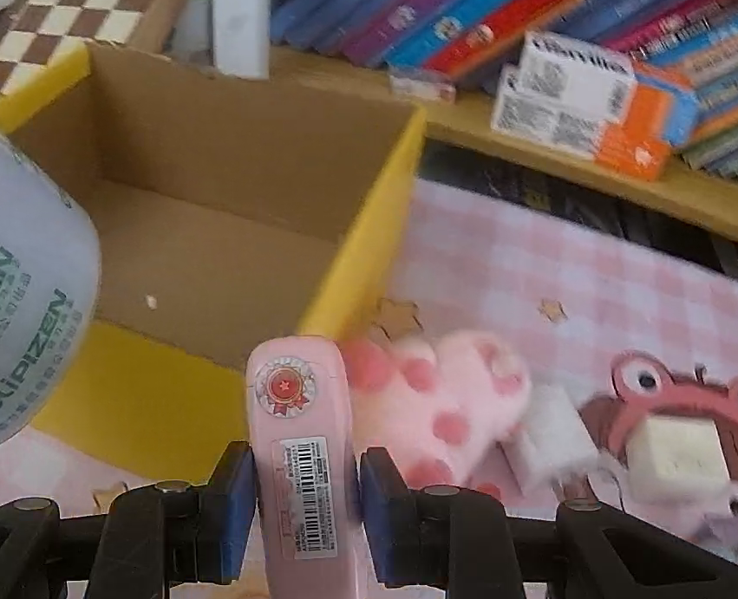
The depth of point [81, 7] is 0.46 meters.
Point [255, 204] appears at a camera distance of 0.44 meters.
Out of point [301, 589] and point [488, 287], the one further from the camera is point [488, 287].
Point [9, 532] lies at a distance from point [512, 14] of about 0.52 meters.
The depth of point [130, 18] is 0.45 meters.
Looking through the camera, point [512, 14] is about 0.49 meters away.
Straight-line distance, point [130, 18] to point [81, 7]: 0.05 meters.
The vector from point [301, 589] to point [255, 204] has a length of 0.35 meters.
